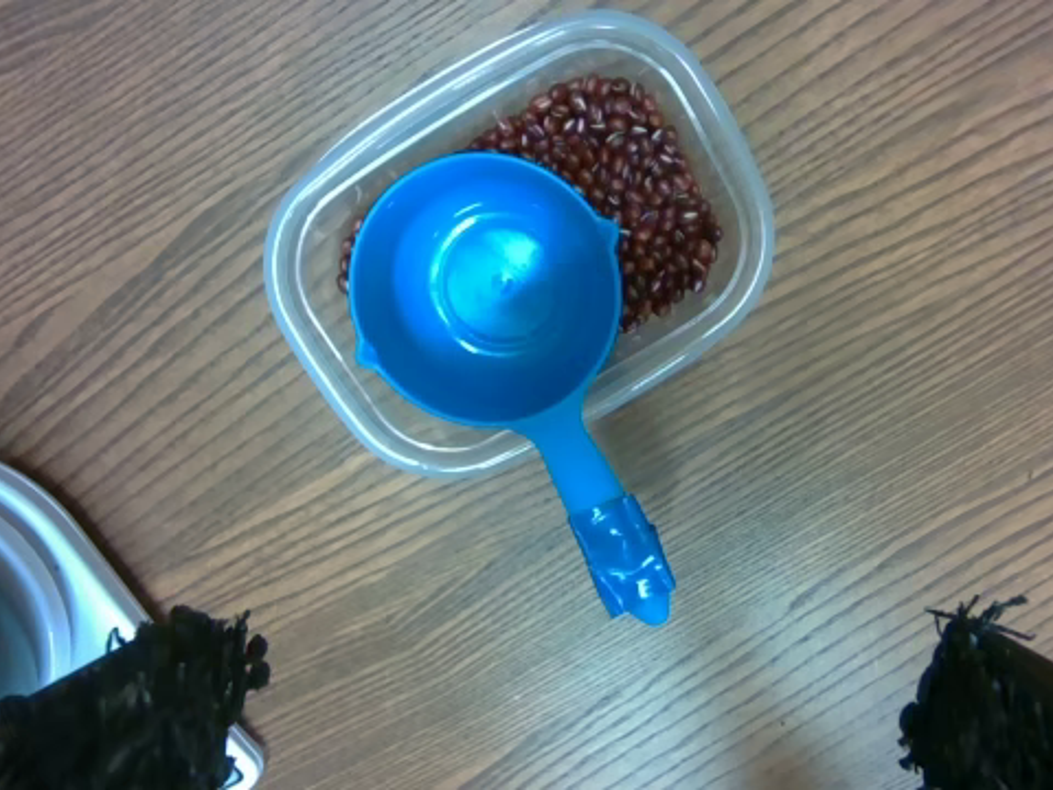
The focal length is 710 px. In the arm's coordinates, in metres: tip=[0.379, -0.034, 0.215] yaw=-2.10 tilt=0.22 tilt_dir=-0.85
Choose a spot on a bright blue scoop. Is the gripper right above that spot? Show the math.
Bright blue scoop: at (481, 273)
Going straight down, the gripper lands at: (561, 402)
Error right in the picture ≈ -0.029 m
Error up in the picture ≈ 0.039 m
Picture right, in the arm's axes = (cos(yaw), sin(yaw)) = (cos(-2.10), sin(-2.10)) = (-0.505, -0.863)
Picture up, in the arm's axes = (-sin(yaw), cos(yaw)) = (0.863, -0.505)
Move = error right × picture right + error up × picture up = -0.029 × (-0.505, -0.863) + 0.039 × (0.863, -0.505) = (0.048, 0.005) m
Goal = tip + move = (0.379, -0.034) + (0.048, 0.005) = (0.427, -0.029) m
Length of the move = √(0.048² + 0.005²) = 0.048 m
Lined up (within 0.02 m)? 0.048 ≥ 0.02, so no
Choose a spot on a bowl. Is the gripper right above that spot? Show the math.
Bowl: at (604, 42)
Going straight down, the gripper lands at: (561, 402)
Error right in the picture ≈ 0.013 m
Error up in the picture ≈ 0.112 m
Picture right, in the arm's axes = (cos(yaw), sin(yaw)) = (cos(-2.10), sin(-2.10)) = (-0.505, -0.863)
Picture up, in the arm's axes = (-sin(yaw), cos(yaw)) = (0.863, -0.505)
Move = error right × picture right + error up × picture up = 0.013 × (-0.505, -0.863) + 0.112 × (0.863, -0.505) = (0.090, -0.068) m
Goal = tip + move = (0.379, -0.034) + (0.090, -0.068) = (0.469, -0.102) m
Length of the move = √(0.090² + (-0.068)²) = 0.113 m
Lined up (within 0.02 m)? 0.113 ≥ 0.02, so no
